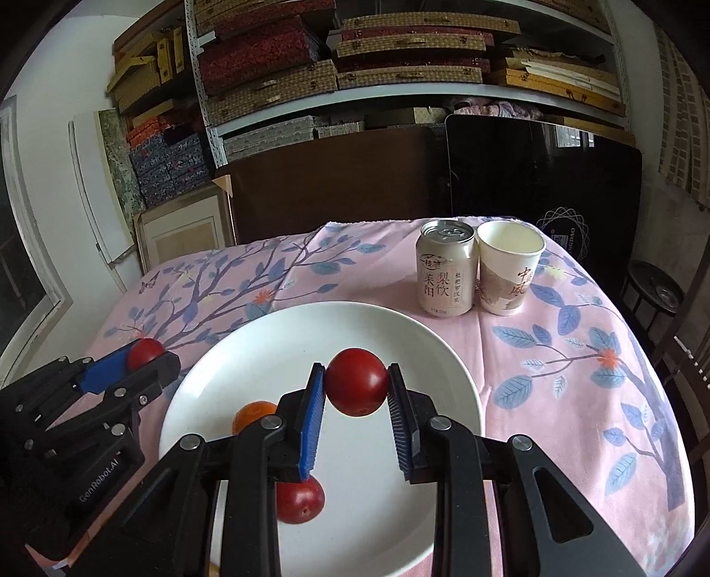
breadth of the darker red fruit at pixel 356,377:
3 centimetres.
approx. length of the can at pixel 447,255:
10 centimetres.
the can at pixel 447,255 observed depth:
24 centimetres.
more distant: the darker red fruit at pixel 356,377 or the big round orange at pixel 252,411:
The big round orange.
